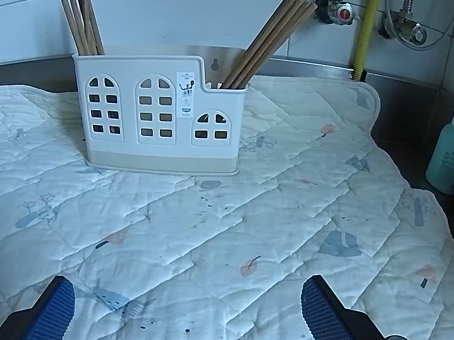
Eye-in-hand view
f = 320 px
<question>Would you mind estimating how wide the white utensil holder is in centimeters? Reply in plain English.</question>
<answer>In reality, the white utensil holder is 18.6 cm wide.</answer>
